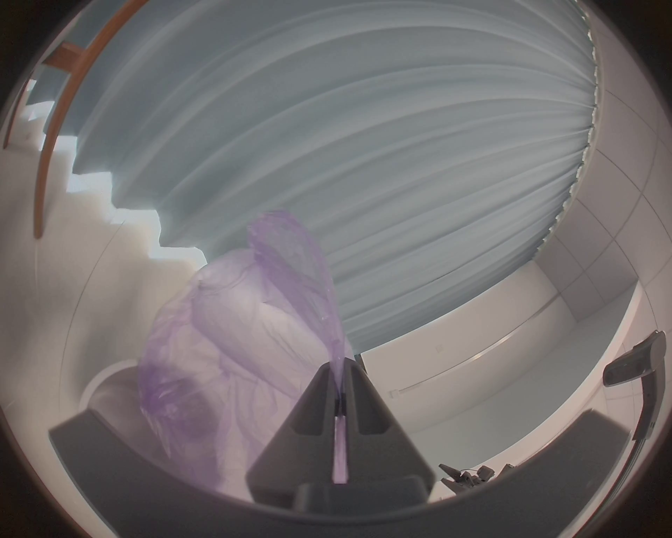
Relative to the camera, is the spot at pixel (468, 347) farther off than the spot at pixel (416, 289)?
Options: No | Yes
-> Yes
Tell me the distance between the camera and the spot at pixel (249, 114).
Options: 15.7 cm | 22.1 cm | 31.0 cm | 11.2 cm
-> 31.0 cm
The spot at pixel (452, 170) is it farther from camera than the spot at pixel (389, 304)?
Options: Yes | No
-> No
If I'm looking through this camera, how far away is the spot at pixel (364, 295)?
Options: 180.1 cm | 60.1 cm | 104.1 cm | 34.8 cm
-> 104.1 cm
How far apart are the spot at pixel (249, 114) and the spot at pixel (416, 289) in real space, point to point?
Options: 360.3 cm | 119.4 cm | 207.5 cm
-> 119.4 cm
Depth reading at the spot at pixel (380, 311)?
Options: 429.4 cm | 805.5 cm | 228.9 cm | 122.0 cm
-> 122.0 cm
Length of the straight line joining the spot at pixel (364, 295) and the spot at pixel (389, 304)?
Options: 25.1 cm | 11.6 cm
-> 25.1 cm
